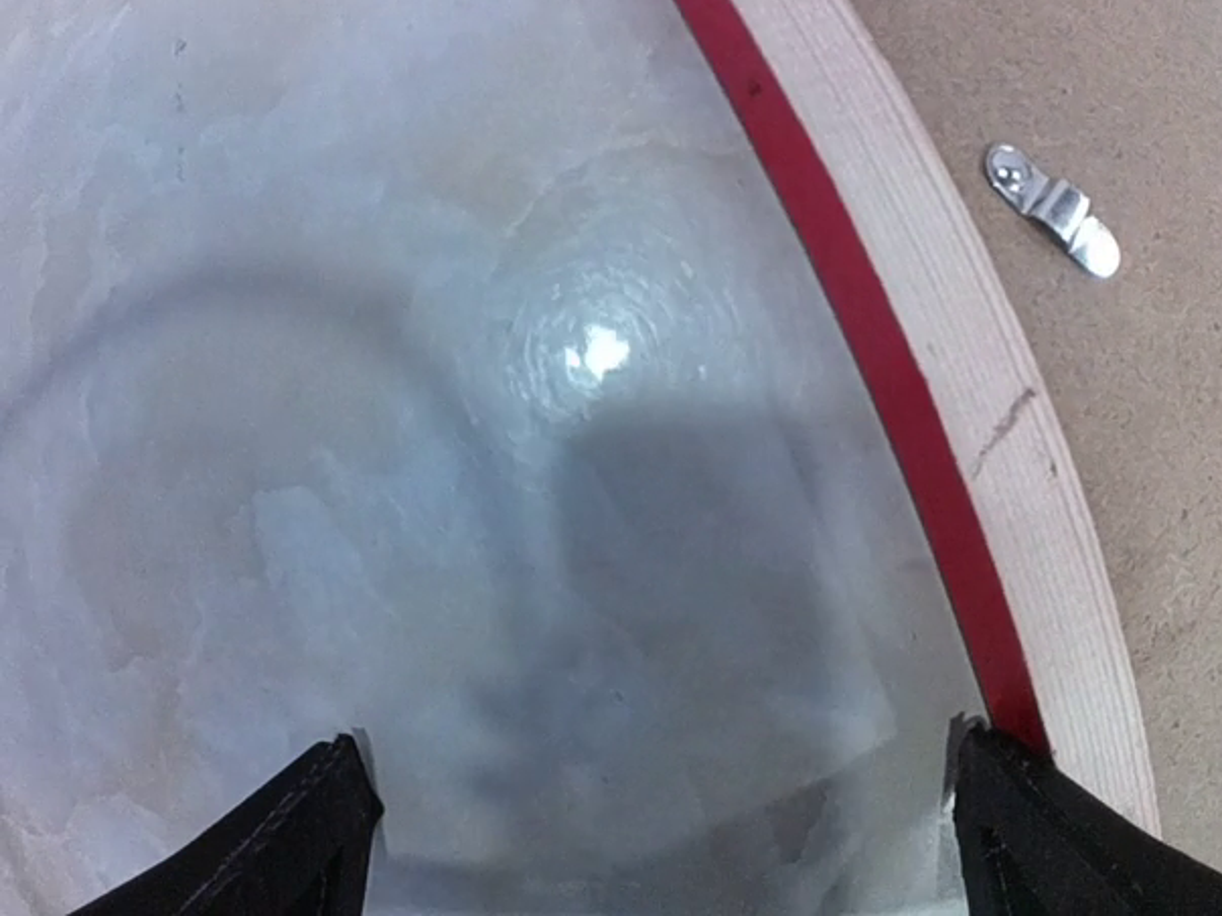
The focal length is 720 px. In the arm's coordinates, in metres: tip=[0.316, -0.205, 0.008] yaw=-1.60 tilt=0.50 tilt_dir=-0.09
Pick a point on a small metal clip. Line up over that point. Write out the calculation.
Small metal clip: pixel (1050, 201)
Spot straight below the gripper: (658, 779)
Gap right in the image ≈ 0.063 m
Gap up in the image ≈ 0.085 m
Image right, in the arm's axes = (cos(yaw), sin(yaw)) = (cos(-1.60), sin(-1.60)) = (-0.029, -1.000)
Image up, in the arm's axes = (-sin(yaw), cos(yaw)) = (1.000, -0.029)
Move = gap right × image right + gap up × image up = 0.063 × (-0.029, -1.000) + 0.085 × (1.000, -0.029) = (0.083, -0.065) m
New position = tip + move = (0.316, -0.205) + (0.083, -0.065) = (0.399, -0.270) m
Distance to move = √(0.083² + (-0.065)²) = 0.105 m
Already lined up (within 0.02 m)? 0.105 ≥ 0.02, so no
